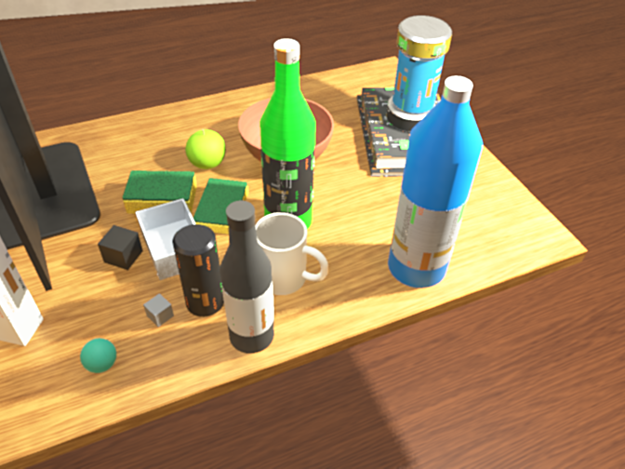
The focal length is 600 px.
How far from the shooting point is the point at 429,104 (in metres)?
1.02

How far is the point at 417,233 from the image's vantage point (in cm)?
78.2

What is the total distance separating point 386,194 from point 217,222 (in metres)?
0.29

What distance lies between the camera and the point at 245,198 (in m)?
0.97

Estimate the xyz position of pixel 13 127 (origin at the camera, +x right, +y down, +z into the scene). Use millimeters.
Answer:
(-423, -152, 853)

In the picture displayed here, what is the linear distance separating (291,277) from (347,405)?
2.841 ft

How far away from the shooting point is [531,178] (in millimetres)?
2237

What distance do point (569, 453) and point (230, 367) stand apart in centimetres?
112.7

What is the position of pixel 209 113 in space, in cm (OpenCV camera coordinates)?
(-19.5, -22.9, 113.9)

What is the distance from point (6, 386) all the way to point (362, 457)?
0.97 metres

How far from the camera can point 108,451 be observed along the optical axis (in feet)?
4.88

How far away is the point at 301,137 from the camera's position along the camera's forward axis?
31.20 inches

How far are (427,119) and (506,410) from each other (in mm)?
1137

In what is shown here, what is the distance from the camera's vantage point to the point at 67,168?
3.298ft

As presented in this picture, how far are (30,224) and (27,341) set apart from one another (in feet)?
0.53

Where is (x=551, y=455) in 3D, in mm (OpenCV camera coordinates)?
(606, 559, 1499)

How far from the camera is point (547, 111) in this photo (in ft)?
8.34

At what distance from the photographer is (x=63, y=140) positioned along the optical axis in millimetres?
1072
